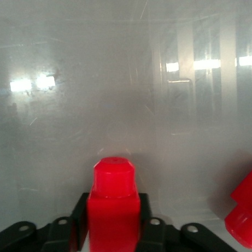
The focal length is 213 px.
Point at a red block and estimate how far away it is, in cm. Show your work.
Location: (112, 213)
Edges: (86, 205), (140, 205)
Size in pixels = 140 - 86 = 54 px
Actual size ≈ 3.2 cm
Distance from the camera = focal length * actual size / size in pixels = 213 * 3.2 / 54 = 12.6 cm
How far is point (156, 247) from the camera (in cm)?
8.8
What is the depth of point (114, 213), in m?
0.127
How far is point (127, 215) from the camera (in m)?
0.127
